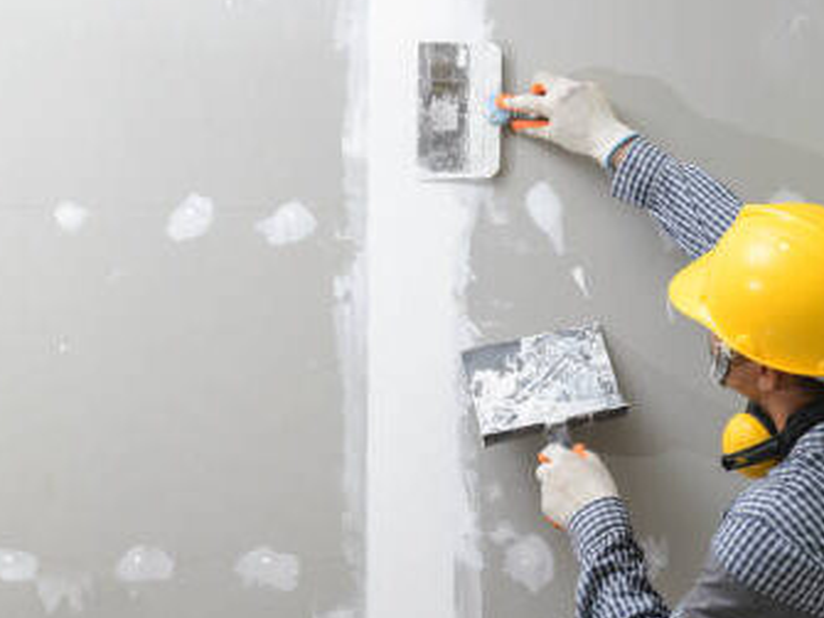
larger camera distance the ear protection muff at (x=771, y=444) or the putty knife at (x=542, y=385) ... putty knife
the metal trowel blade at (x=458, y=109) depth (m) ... 1.70
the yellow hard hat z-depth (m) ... 1.31
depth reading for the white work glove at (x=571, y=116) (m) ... 1.66
